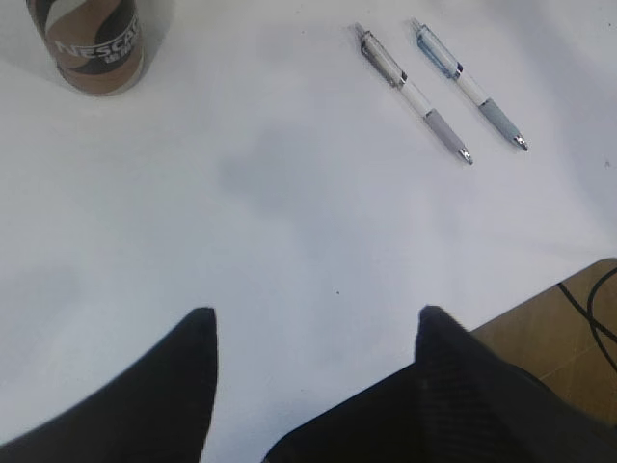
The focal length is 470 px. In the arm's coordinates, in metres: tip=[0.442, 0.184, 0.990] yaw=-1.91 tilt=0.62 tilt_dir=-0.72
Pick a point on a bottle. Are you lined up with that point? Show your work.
Bottle: at (93, 39)
Spot straight below the gripper: (231, 325)
Gap right in the picture ≈ -0.090 m
Gap up in the picture ≈ 0.156 m
Picture right, in the arm's axes = (cos(yaw), sin(yaw)) = (cos(-1.91), sin(-1.91)) = (-0.333, -0.943)
Picture up, in the arm's axes = (-sin(yaw), cos(yaw)) = (0.943, -0.333)
Move = gap right × picture right + gap up × picture up = -0.090 × (-0.333, -0.943) + 0.156 × (0.943, -0.333) = (0.177, 0.033) m
Goal = tip + move = (0.442, 0.184) + (0.177, 0.033) = (0.619, 0.217) m
Distance to move = √(0.177² + 0.033²) = 0.180 m
Lined up (within 0.02 m)? 0.180 ≥ 0.02, so no
